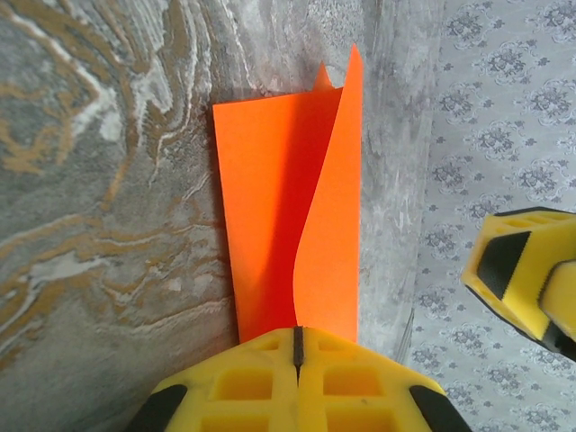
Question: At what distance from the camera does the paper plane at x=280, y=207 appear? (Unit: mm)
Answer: That's 92 millimetres.

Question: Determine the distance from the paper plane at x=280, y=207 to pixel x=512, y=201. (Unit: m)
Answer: Somewhere around 0.587 metres.

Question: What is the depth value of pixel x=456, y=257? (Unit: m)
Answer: Around 0.606 metres.

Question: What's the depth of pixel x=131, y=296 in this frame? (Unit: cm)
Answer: I'd say 6.1 centimetres.

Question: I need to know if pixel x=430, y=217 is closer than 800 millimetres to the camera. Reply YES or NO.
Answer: YES

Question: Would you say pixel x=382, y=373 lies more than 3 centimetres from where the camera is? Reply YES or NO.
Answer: YES

